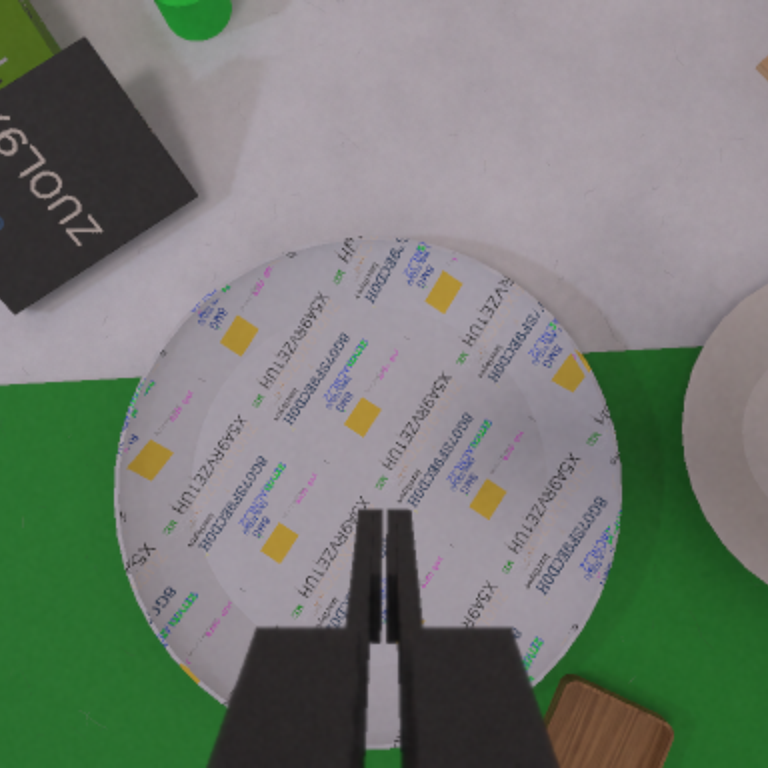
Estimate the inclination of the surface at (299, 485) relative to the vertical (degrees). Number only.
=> 90
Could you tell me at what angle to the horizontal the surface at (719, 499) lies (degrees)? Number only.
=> 25
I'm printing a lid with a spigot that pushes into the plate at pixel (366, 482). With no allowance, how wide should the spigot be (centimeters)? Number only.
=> 22
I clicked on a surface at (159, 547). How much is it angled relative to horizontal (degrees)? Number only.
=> 27
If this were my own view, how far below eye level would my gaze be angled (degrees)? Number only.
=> 84
